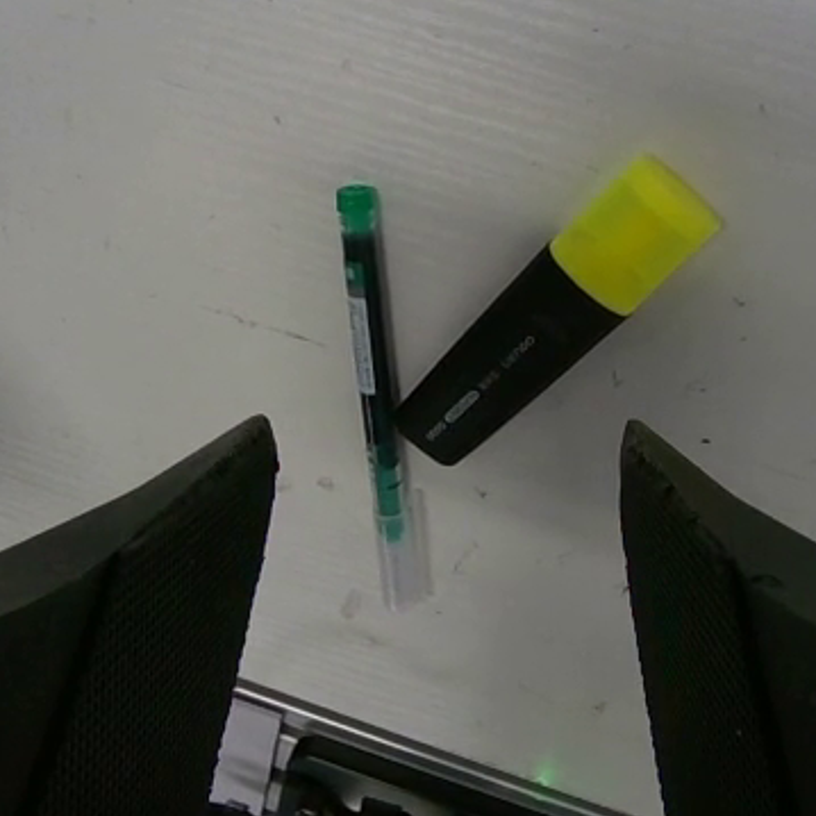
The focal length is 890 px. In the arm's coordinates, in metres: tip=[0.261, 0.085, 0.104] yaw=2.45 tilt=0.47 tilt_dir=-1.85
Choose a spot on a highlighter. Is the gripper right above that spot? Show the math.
Highlighter: pixel (562, 314)
Where the gripper would land: (527, 258)
Offset right in the image ≈ 0.011 m
Offset up in the image ≈ -0.012 m
Image right, in the arm's axes = (cos(yaw), sin(yaw)) = (cos(2.45), sin(2.45)) = (-0.770, 0.638)
Image up, in the arm's axes = (-sin(yaw), cos(yaw)) = (-0.638, -0.770)
Move = offset right × image right + offset up × image up = 0.011 × (-0.770, 0.638) + (-0.012) × (-0.638, -0.770) = (-0.001, 0.016) m
New position = tip + move = (0.261, 0.085) + (-0.001, 0.016) = (0.260, 0.101) m
Distance to move = √((-0.001)² + 0.016²) = 0.016 m
Lined up (within 0.02 m)? 0.016 < 0.02, so yes
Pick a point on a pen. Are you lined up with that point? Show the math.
Pen: pixel (371, 371)
Where the gripper would land: (527, 258)
Offset right in the image ≈ -0.043 m
Offset up in the image ≈ -0.038 m
Image right, in the arm's axes = (cos(yaw), sin(yaw)) = (cos(2.45), sin(2.45)) = (-0.770, 0.638)
Image up, in the arm's axes = (-sin(yaw), cos(yaw)) = (-0.638, -0.770)
Move = offset right × image right + offset up × image up = -0.043 × (-0.770, 0.638) + (-0.038) × (-0.638, -0.770) = (0.057, 0.002) m
New position = tip + move = (0.261, 0.085) + (0.057, 0.002) = (0.318, 0.087) m
Distance to move = √(0.057² + 0.002²) = 0.057 m
Lined up (within 0.02 m)? 0.057 ≥ 0.02, so no
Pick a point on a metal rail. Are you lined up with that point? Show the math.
Metal rail: pixel (464, 771)
Where the gripper would land: (527, 258)
Offset right in the image ≈ -0.021 m
Offset up in the image ≈ -0.218 m
Image right, in the arm's axes = (cos(yaw), sin(yaw)) = (cos(2.45), sin(2.45)) = (-0.770, 0.638)
Image up, in the arm's axes = (-sin(yaw), cos(yaw)) = (-0.638, -0.770)
Move = offset right × image right + offset up × image up = -0.021 × (-0.770, 0.638) + (-0.218) × (-0.638, -0.770) = (0.155, 0.154) m
New position = tip + move = (0.261, 0.085) + (0.155, 0.154) = (0.416, 0.239) m
Distance to move = √(0.155² + 0.154²) = 0.218 m
Lined up (within 0.02 m)? 0.218 ≥ 0.02, so no
